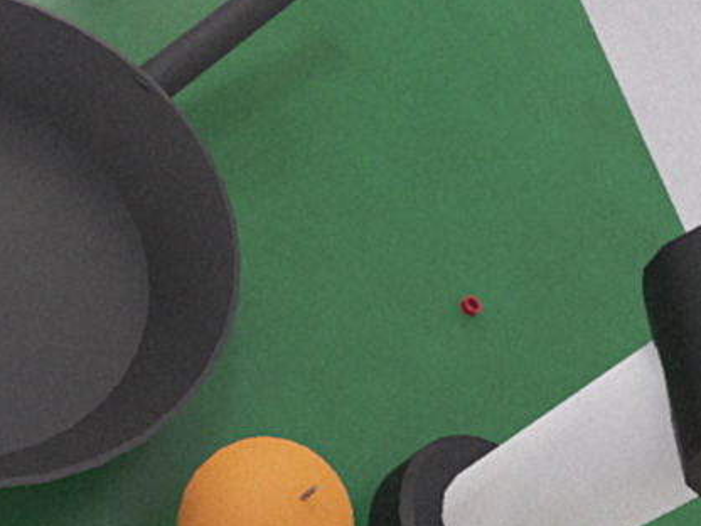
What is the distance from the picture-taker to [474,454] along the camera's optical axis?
1.669 feet

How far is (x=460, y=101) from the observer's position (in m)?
0.703

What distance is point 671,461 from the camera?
39.1cm

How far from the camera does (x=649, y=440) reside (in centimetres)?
39.3

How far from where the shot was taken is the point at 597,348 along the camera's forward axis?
642mm

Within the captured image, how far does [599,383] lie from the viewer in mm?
423

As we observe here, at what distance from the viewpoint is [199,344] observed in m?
0.464

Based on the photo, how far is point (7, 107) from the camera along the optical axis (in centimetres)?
51.8

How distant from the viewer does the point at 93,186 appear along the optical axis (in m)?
0.519

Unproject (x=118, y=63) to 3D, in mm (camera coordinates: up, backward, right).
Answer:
(94, -515, -109)
